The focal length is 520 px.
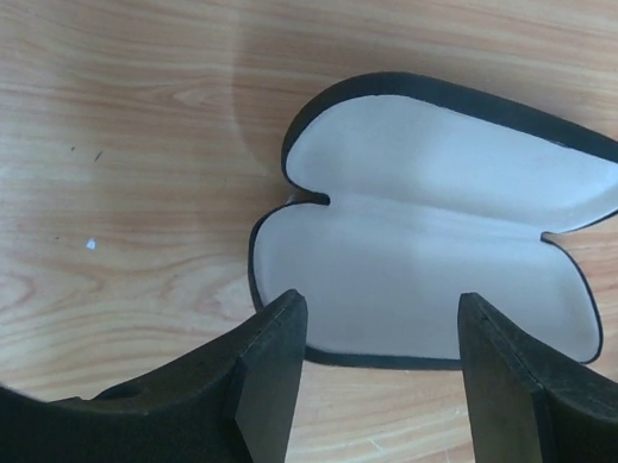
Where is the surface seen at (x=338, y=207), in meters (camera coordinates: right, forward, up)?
(0.011, 0.185, 0.008)

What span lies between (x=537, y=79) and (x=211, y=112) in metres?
0.139

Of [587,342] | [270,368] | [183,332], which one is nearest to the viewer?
[270,368]

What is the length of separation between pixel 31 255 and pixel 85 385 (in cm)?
4.8

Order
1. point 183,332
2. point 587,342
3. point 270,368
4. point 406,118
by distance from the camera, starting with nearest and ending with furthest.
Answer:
point 270,368 < point 406,118 < point 183,332 < point 587,342

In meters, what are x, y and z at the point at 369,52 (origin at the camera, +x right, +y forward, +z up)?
(0.022, 0.181, 0.063)

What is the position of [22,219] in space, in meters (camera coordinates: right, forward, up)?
(-0.082, 0.161, 0.003)

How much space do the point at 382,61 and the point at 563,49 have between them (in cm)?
9.0

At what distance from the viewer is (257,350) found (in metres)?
0.097

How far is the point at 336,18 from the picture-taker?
173mm

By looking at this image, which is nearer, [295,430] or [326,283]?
[326,283]

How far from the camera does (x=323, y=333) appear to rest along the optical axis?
0.161m

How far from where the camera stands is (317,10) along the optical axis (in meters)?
0.170

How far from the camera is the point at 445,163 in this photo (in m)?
0.180

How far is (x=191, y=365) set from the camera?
0.091 metres

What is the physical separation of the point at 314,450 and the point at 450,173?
0.136m

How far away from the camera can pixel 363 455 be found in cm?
24.1

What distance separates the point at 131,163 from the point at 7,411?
5.30 inches

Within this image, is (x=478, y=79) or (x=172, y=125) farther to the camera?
(x=478, y=79)

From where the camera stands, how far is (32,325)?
0.171m

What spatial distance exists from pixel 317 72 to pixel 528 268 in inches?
4.92

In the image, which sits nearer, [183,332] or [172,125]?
[172,125]

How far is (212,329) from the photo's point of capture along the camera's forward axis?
193mm
